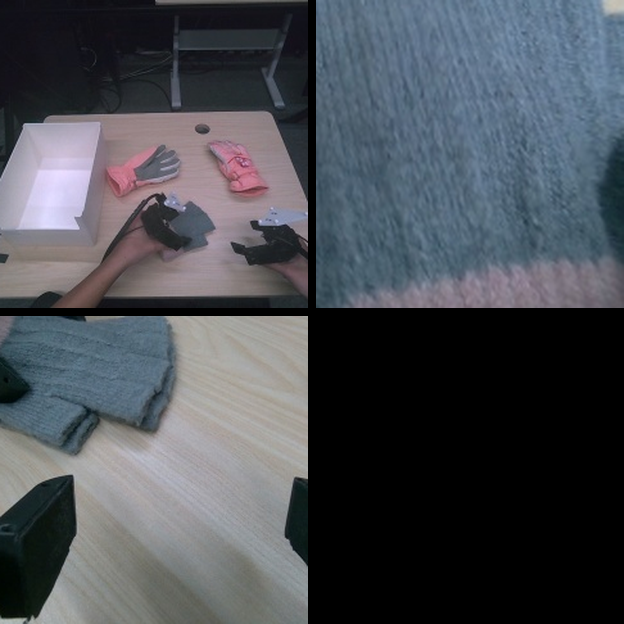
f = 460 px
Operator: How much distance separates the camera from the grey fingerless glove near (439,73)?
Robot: About 8.8 cm.
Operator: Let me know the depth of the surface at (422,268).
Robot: About 7.7 cm.
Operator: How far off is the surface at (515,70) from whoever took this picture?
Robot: About 9.3 cm.
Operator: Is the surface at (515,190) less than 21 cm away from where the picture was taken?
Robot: Yes.
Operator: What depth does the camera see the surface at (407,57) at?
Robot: About 8.8 cm.
